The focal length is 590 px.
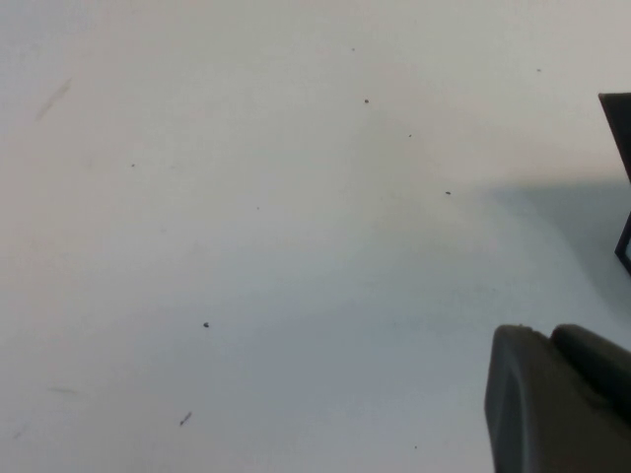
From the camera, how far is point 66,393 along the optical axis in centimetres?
24.9

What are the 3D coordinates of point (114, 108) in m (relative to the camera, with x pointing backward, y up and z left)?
(-0.400, 0.091, 0.131)

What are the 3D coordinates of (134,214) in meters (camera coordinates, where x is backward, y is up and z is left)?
(-0.324, 0.016, 0.096)

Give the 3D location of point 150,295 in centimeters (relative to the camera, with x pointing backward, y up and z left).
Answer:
(-28.4, -2.4, 7.7)

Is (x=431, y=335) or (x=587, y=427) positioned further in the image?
(x=431, y=335)

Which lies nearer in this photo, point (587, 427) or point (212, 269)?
point (587, 427)

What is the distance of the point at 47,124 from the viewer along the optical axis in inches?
15.28

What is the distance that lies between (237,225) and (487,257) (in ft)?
0.418

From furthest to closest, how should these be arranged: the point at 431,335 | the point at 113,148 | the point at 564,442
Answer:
the point at 113,148 > the point at 431,335 > the point at 564,442

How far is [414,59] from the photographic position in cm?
41.9

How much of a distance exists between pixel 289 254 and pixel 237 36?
0.240 metres

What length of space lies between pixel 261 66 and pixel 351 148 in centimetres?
11.8

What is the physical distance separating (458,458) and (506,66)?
11.10 inches

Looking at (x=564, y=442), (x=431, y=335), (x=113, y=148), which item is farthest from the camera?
(x=113, y=148)

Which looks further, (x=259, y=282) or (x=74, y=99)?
(x=74, y=99)

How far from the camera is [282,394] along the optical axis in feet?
0.794

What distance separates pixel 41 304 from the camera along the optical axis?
11.17 inches

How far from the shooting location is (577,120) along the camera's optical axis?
0.356 meters

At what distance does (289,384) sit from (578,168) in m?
0.200

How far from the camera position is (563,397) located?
0.081 m

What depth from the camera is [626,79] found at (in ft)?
1.251

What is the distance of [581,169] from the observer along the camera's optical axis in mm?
326
